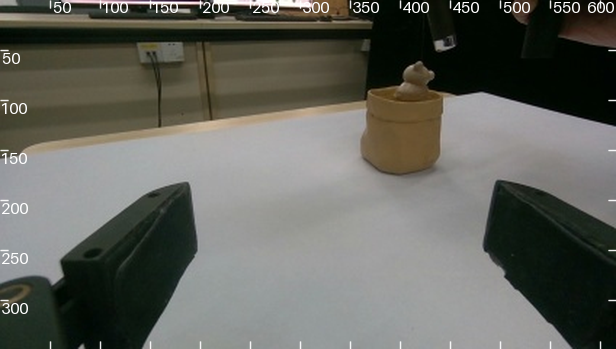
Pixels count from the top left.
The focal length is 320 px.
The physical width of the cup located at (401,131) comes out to 7.6 cm.
